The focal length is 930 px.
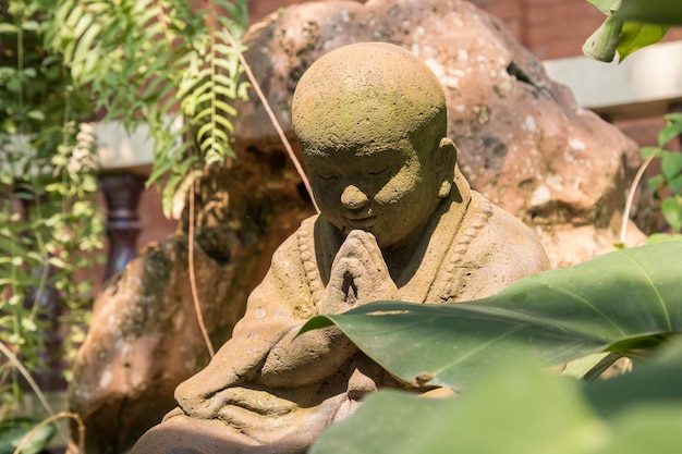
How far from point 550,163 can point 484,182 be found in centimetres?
21

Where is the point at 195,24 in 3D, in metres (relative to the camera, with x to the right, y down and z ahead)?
(-0.41, -0.58, 2.64)

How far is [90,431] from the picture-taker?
279 centimetres

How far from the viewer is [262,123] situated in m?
2.62

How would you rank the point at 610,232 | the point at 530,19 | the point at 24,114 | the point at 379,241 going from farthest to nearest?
1. the point at 530,19
2. the point at 24,114
3. the point at 610,232
4. the point at 379,241

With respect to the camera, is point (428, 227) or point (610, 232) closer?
point (428, 227)

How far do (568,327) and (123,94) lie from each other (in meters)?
2.17

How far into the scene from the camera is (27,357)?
3.05 meters

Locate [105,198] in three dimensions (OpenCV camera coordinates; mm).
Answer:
(-956, -115, 3775)

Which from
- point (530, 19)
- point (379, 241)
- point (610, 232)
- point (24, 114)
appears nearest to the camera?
point (379, 241)

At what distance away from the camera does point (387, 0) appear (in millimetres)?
2666

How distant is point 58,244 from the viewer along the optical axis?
3.18 meters

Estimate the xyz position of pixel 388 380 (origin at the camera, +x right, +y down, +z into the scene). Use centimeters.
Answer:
(8, 28, 167)

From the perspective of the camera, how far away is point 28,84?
3201 mm

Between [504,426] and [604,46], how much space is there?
35.5 inches

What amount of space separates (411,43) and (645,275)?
5.81ft

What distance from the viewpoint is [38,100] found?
3307 mm

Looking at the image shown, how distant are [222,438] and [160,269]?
4.00ft

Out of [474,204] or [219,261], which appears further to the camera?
[219,261]

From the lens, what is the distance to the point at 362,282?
1.61 metres

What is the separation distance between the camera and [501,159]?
8.08 feet

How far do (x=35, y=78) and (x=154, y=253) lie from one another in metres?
0.91

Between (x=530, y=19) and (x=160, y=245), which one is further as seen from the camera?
(x=530, y=19)
